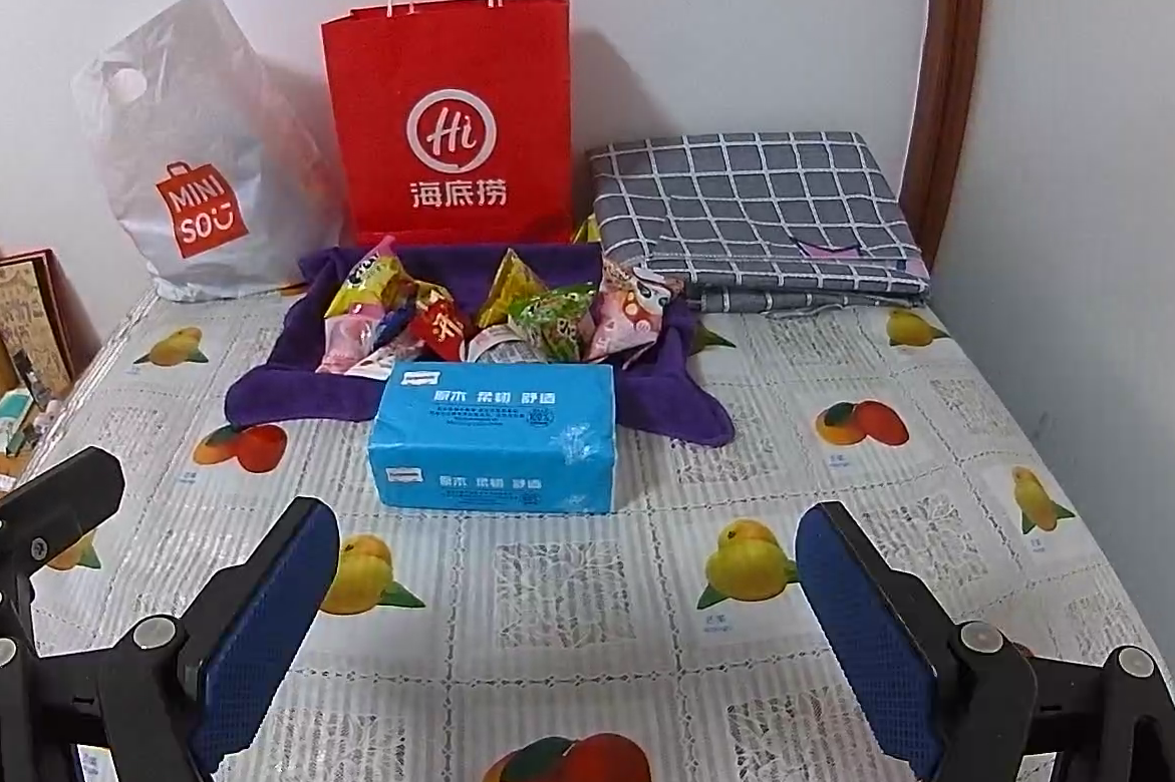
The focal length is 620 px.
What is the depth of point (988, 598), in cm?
30.7
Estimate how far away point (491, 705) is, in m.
0.281
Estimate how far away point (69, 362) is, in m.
0.761
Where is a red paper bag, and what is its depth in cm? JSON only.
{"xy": [453, 99], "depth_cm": 53.1}
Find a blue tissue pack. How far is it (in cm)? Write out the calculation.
Pixel: (508, 439)
Edge pixels: (370, 436), (614, 438)
Apparent size = sqrt((614 - 370)^2 + (438 - 436)^2) = 244 px
Physical size ≈ 15.2 cm
Distance from the camera = focal length * physical size / apparent size = 620 * 15.2 / 244 = 38.6 cm
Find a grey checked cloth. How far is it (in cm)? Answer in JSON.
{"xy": [765, 222], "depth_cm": 61.6}
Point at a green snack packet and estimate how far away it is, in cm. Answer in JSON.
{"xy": [553, 321], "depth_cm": 46.4}
